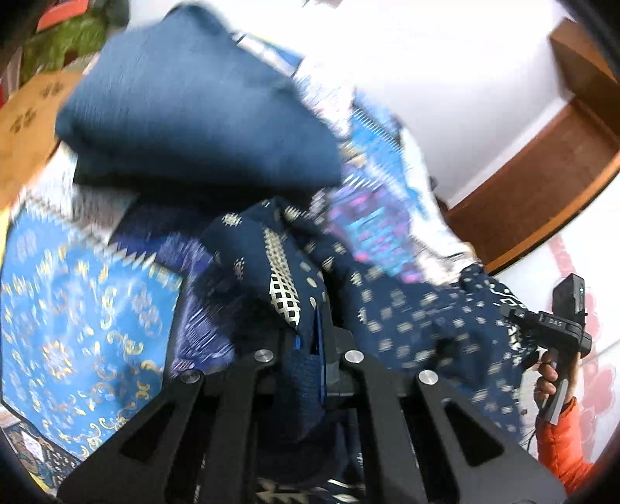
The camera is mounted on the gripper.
1. What's nearer the camera in this picture, the spot at pixel (473, 240) or the spot at pixel (226, 183)? Answer in JSON.
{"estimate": "spot at pixel (226, 183)"}
2. I need to know if the spot at pixel (240, 339) is closer than 7 centimeters to the camera. Answer in JSON.
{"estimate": false}
3. So how far away from us is the spot at pixel (140, 400) in this picture in cm? Answer in JSON.
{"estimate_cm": 9.1}
4. Which one is more in the foreground, the spot at pixel (487, 224) or the spot at pixel (369, 207)? Answer in JSON.
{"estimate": "spot at pixel (369, 207)"}
